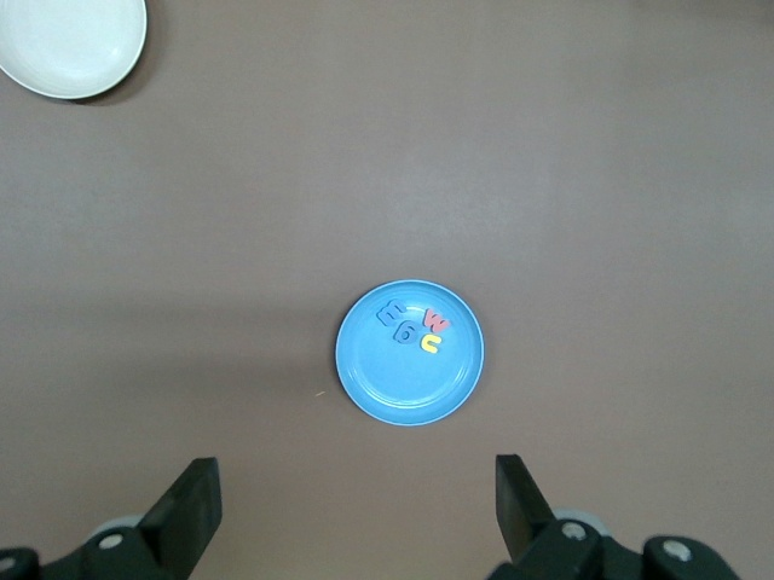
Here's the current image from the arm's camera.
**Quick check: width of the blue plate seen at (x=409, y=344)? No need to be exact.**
About 20 centimetres.

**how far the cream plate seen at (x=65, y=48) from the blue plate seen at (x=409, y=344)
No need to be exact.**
About 58 centimetres.

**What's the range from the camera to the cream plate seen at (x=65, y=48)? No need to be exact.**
About 59 centimetres.

